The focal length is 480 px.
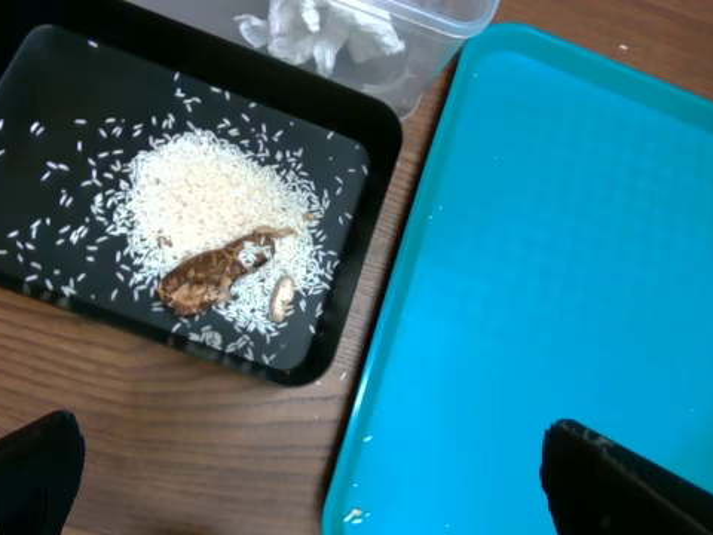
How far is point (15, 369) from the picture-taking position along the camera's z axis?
260mm

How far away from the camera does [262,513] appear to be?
0.903 feet

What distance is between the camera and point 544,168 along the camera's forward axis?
0.37 meters

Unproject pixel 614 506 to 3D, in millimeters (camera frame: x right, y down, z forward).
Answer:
(40, 37, 78)

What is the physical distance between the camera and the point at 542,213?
36.2cm

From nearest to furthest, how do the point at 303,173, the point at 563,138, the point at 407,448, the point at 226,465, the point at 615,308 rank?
the point at 226,465
the point at 407,448
the point at 303,173
the point at 615,308
the point at 563,138

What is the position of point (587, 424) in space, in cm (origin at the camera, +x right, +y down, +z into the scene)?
(15.3, 10.4, 33.3)

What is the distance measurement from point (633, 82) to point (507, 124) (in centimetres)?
11.3

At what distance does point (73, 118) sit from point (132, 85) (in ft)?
0.14

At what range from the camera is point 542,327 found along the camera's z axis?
34.1 cm

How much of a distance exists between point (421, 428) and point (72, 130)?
292 mm

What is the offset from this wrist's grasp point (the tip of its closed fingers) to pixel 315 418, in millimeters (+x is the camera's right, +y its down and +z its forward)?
(-16, 58, 199)

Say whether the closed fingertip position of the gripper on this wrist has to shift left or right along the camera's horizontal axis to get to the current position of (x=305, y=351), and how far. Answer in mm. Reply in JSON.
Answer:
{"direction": "left", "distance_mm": 23}

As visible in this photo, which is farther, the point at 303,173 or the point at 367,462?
the point at 303,173

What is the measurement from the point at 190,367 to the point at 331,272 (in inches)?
4.16

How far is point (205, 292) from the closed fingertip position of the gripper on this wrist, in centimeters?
19.9

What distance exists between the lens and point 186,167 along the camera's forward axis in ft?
1.00

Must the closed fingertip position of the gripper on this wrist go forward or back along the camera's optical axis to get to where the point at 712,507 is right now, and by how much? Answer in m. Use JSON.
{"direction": "back", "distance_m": 0.029}

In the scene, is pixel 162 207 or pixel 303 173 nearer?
pixel 162 207

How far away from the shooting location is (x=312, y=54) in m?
0.32

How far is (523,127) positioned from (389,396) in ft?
0.74

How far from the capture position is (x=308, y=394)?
0.30m

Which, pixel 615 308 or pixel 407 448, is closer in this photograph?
pixel 407 448

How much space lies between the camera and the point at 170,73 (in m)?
0.32

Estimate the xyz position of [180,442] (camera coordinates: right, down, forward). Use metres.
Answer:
(-0.103, 0.102, 0.273)

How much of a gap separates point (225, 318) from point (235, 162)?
10.3 centimetres

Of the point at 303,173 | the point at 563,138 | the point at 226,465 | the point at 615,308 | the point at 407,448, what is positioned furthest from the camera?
the point at 563,138
